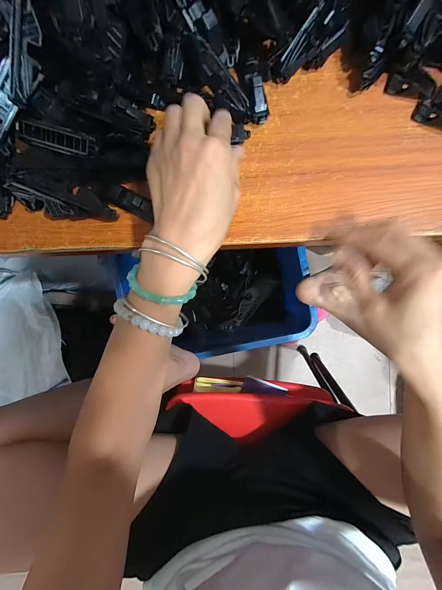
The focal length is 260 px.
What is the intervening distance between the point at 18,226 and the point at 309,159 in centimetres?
29.4

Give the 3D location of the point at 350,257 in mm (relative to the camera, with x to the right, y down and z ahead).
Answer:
(104, -30, 208)

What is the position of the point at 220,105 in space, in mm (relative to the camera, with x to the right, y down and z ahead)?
(0, -167, 229)

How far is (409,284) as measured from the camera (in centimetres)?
17.5

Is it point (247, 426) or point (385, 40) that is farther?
point (247, 426)

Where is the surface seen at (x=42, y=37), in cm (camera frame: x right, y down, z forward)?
(-13.8, -19.9, 20.0)

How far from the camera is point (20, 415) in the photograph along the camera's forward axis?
0.28 metres

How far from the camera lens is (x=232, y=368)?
852 mm

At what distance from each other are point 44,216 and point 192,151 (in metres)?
0.17

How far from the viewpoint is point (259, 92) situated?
0.761 feet

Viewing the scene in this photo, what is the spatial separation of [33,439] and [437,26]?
0.53 meters

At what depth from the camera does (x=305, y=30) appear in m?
0.22

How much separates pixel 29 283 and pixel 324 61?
0.61m

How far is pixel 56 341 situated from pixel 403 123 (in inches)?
22.97

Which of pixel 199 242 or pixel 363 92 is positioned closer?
pixel 199 242

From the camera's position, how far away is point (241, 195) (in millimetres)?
250

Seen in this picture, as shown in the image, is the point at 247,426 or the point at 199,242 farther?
the point at 247,426

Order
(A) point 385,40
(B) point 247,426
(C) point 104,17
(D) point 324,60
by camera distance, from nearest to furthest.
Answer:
(C) point 104,17 → (A) point 385,40 → (D) point 324,60 → (B) point 247,426

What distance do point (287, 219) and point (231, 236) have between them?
0.06 metres

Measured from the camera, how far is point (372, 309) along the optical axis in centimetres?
19.3

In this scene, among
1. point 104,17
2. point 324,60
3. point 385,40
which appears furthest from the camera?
point 324,60

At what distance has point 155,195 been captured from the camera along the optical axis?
0.20 m

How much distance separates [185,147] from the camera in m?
0.18
